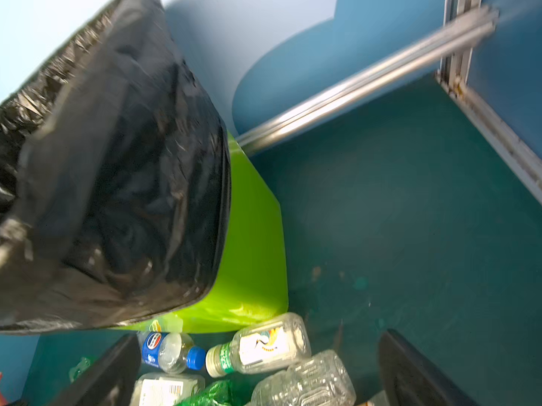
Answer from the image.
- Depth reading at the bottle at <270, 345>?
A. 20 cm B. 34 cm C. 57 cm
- B. 34 cm
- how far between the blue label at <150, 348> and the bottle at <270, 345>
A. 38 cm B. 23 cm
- B. 23 cm
